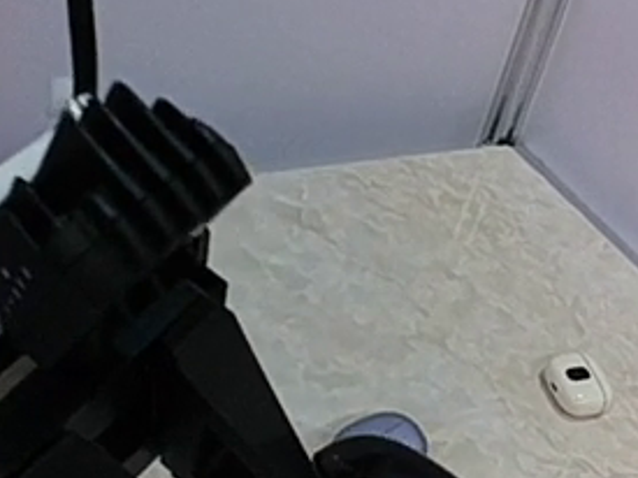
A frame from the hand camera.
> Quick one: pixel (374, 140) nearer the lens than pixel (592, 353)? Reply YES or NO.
NO
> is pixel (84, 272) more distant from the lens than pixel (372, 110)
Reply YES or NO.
NO
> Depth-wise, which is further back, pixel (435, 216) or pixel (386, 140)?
pixel (386, 140)
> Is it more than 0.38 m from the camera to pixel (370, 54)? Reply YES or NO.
YES
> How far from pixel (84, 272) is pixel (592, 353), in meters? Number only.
0.567
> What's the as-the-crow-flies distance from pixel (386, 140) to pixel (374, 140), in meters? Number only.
0.016
